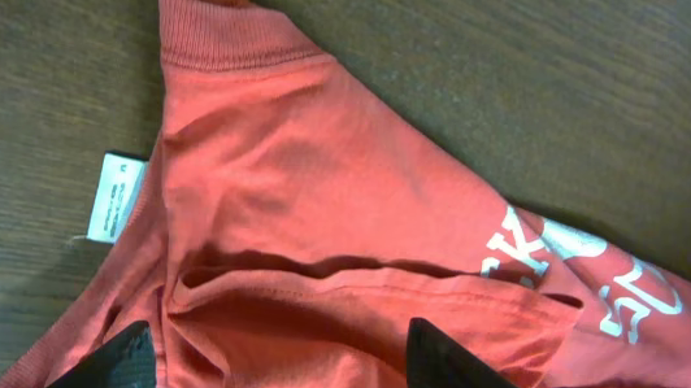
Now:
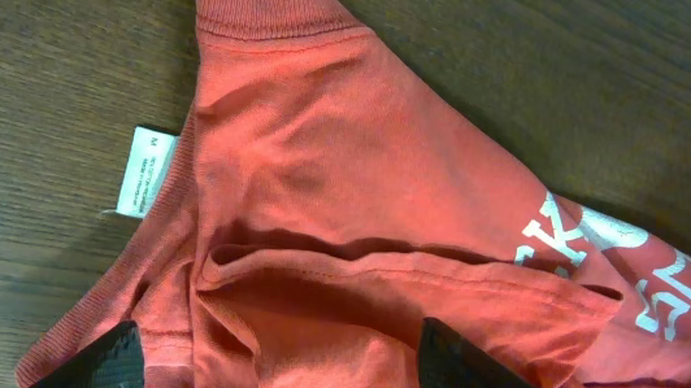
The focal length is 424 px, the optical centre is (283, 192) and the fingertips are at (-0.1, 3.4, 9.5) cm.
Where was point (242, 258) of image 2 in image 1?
[213, 280]
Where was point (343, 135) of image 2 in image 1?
[308, 158]
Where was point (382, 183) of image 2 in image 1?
[348, 203]
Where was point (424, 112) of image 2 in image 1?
[386, 133]
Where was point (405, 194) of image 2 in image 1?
[372, 212]
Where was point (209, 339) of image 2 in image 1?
[183, 361]
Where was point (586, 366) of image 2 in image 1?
[554, 372]
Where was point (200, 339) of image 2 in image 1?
[174, 361]
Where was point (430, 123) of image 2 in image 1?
[393, 144]
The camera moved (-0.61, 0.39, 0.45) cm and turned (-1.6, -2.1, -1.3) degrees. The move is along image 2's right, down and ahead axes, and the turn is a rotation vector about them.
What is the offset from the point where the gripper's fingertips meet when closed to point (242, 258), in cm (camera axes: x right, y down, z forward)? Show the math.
Match in image 1: (213, 280)
Lens distortion: small
Corrected for the turn = (213, 280) rotated by (1.6, 2.1, 1.3) degrees = (227, 266)
Shift in x = 227 − 242 = -15 px
Pixels from centre = 227 − 283 = -56 px
Depth = (focal length × move right − pixels from centre × move ahead) / shift = (424 × (-0.61) − (-56) × 0.45) / (-15) = (-258.64 − (-25.2)) / (-15) = -233.44 / (-15) = 15.6 cm
Right of the camera = (x − centre x) × depth / focal length = (242 − 283) × 15.6 / 424 = -1.5 cm
Down from the camera = (y − centre y) × depth / focal length = (258 − 192) × 15.6 / 424 = 2.4 cm
Offset = (right, down, depth) − fingertips = (-1.5, 2.4, 15.6) − (-0.1, 3.4, 9.5) = (-1.4, -1.0, 6.1) cm
Would the fingertips close on that exact spot? no
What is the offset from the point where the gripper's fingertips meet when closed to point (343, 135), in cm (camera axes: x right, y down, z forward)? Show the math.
Match in image 1: (308, 158)
Lens distortion: small
Corrected for the turn = (308, 158) rotated by (1.6, 2.1, 1.3) degrees = (325, 147)
Shift in x = 325 − 343 = -18 px
Pixels from centre = 325 − 283 = 42 px
Depth = (focal length × move right − pixels from centre × move ahead) / shift = (424 × (-0.61) − 42 × 0.45) / (-18) = (-258.64 − 18.9) / (-18) = -277.54 / (-18) = 15.4 cm
Right of the camera = (x − centre x) × depth / focal length = (343 − 283) × 15.4 / 424 = 2.2 cm
Down from the camera = (y − centre y) × depth / focal length = (135 − 192) × 15.4 / 424 = -2.1 cm
Offset = (right, down, depth) − fingertips = (2.2, -2.1, 15.4) − (-0.1, 3.4, 9.5) = (2.3, -5.5, 5.9) cm
Would the fingertips close on that exact spot? no
